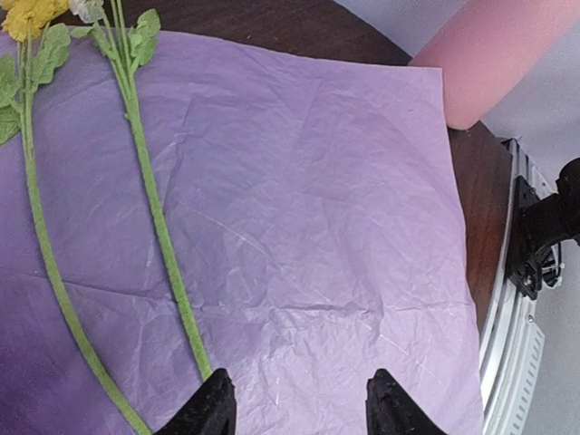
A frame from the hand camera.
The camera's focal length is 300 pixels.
> Would the white flower at (93, 13) survive a crop that discards everything to the left of the gripper?
no
> If the camera panned right, would the white flower at (93, 13)'s distance from the centre of the view grow?
yes
